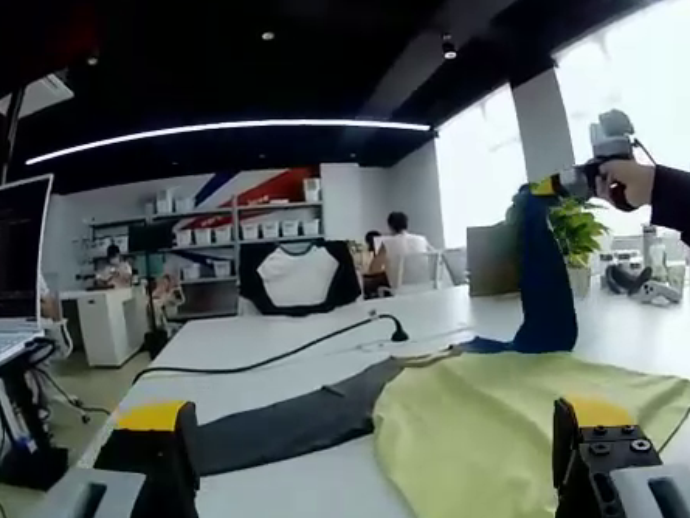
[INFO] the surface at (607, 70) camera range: 166.5 cm
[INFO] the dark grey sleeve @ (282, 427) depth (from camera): 33.9 cm
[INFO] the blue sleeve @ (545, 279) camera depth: 44.7 cm
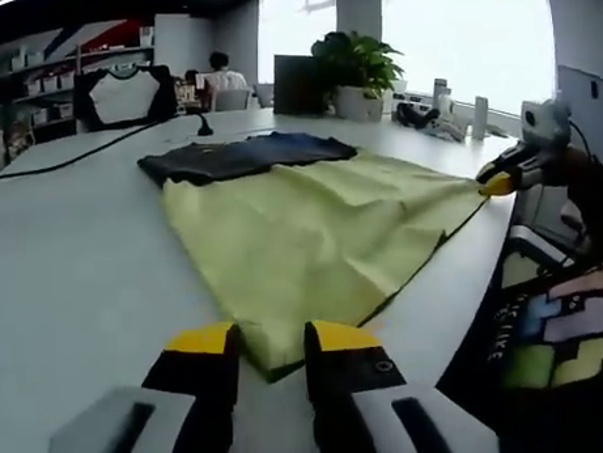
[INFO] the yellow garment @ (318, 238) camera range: 19.7 cm
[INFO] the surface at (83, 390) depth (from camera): 7.4 cm
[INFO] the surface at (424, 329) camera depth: 12.8 cm
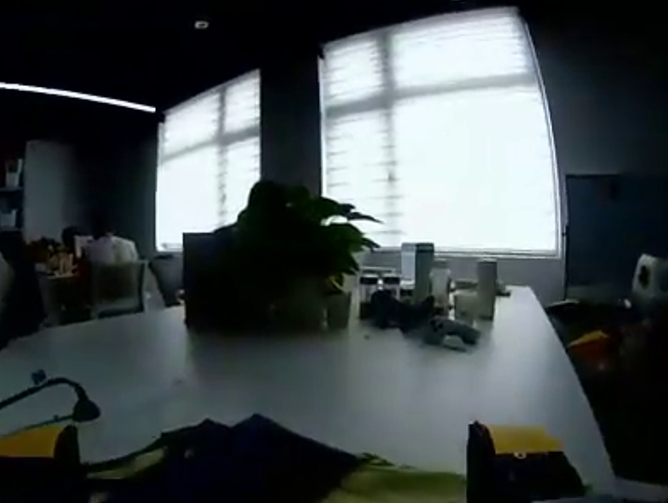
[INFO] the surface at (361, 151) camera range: 268.7 cm
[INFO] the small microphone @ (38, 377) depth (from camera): 29.5 cm
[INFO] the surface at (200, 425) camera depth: 36.0 cm
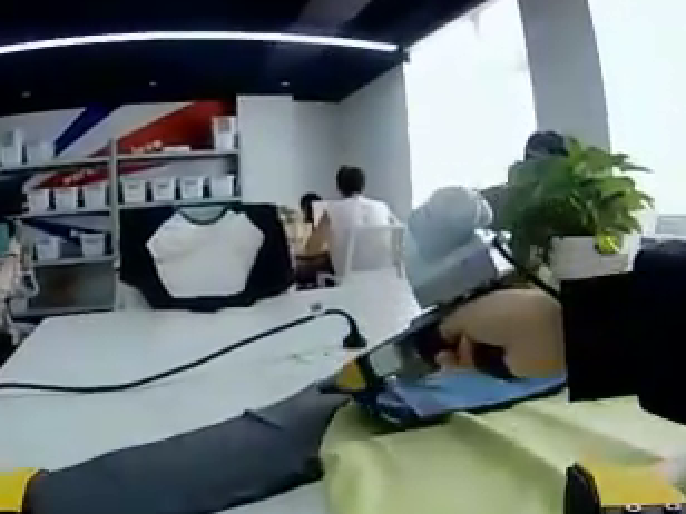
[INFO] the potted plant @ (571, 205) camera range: 96.1 cm
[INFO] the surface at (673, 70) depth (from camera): 200.3 cm
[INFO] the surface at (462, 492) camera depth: 28.3 cm
